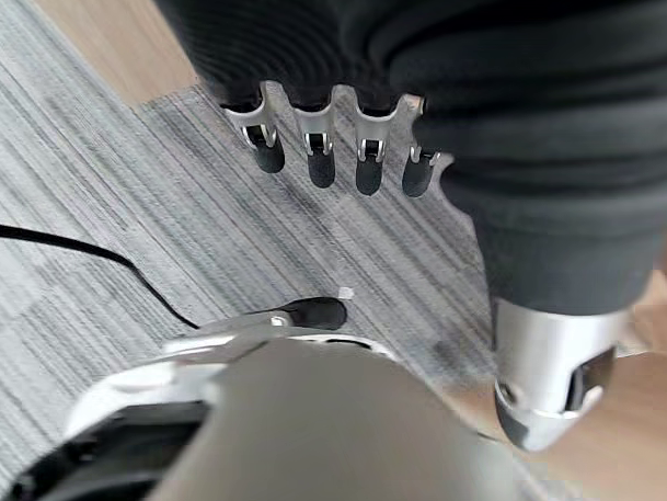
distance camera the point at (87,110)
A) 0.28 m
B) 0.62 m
B

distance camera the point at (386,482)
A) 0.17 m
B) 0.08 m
B

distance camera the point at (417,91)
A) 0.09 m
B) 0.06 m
B

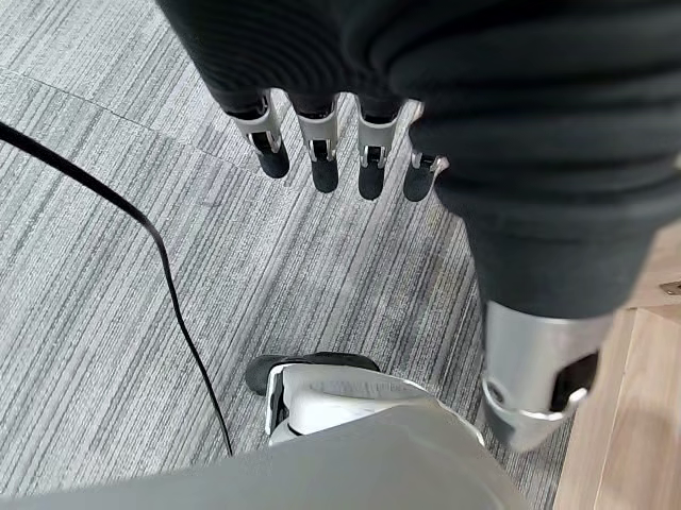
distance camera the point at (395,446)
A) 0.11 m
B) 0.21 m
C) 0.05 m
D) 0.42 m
A

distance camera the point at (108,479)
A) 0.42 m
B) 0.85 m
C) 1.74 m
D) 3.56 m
A

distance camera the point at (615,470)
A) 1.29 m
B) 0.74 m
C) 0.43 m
C

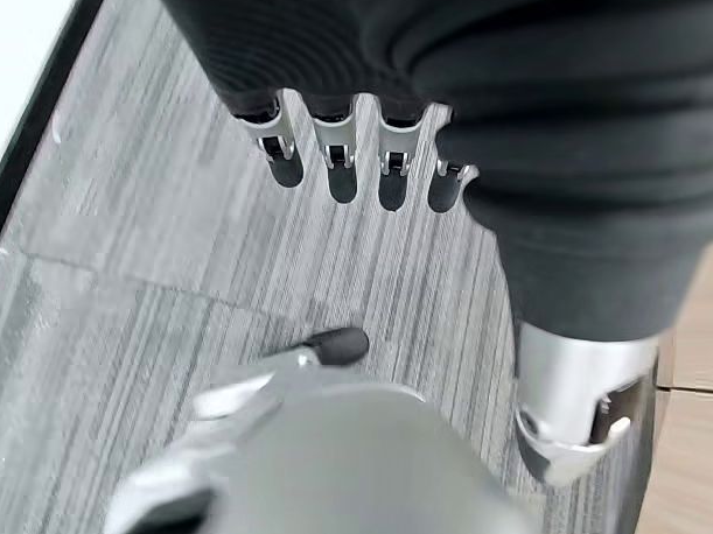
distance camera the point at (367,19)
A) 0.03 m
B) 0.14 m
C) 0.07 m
C

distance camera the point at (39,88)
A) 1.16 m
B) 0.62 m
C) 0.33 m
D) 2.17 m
B

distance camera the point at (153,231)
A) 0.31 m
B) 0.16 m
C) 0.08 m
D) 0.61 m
D

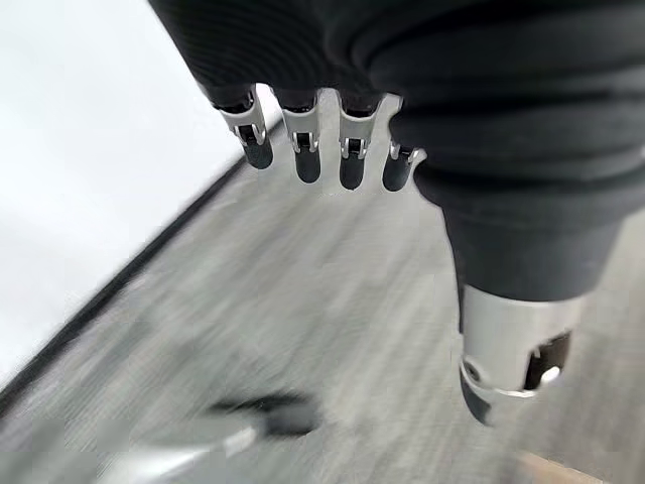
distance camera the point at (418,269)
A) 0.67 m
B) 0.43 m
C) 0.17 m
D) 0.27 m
A

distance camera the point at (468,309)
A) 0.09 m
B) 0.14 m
A

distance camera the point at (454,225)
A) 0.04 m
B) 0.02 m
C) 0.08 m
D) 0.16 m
C

